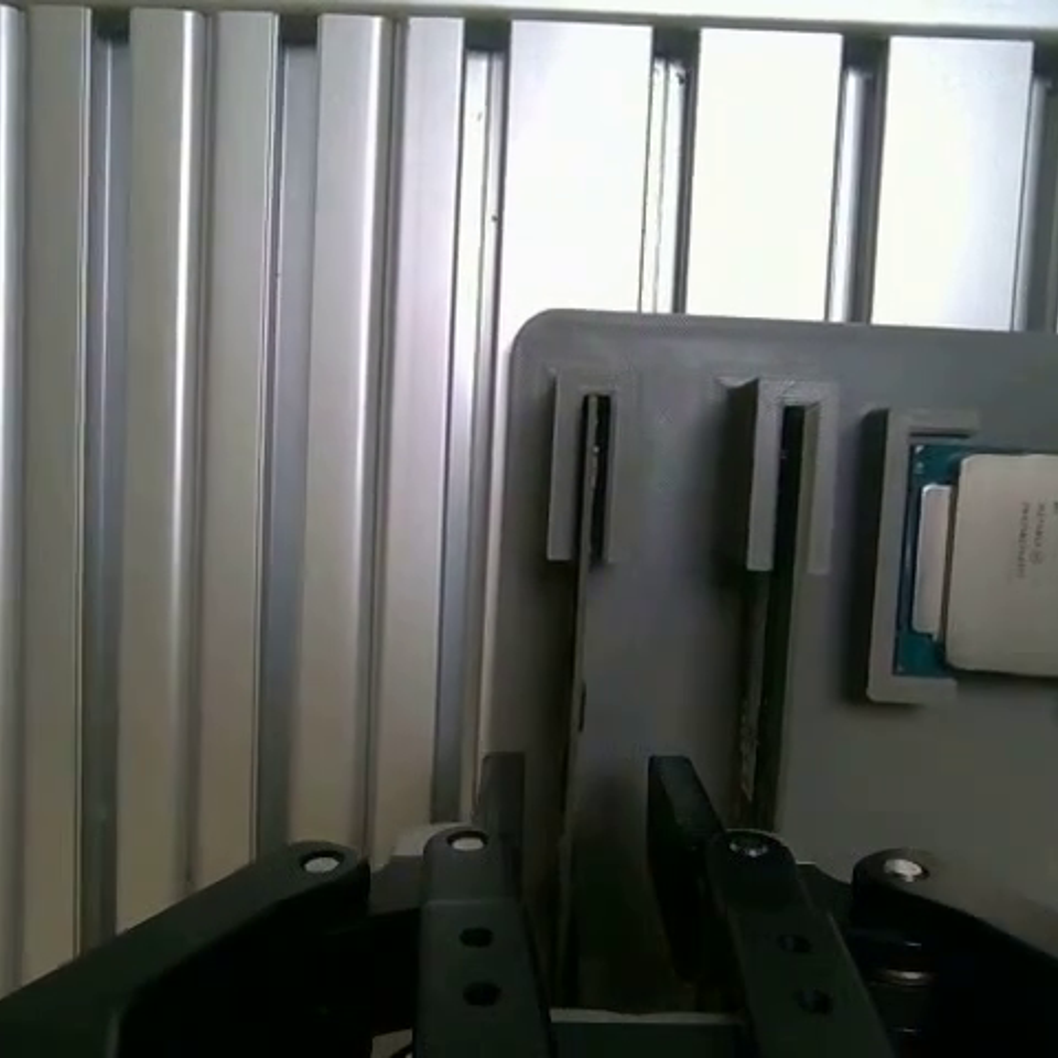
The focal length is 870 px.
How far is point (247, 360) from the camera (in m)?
0.19
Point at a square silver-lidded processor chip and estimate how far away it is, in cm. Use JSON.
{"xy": [1048, 583], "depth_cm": 16.6}
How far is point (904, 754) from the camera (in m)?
0.18
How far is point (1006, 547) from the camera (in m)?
0.17
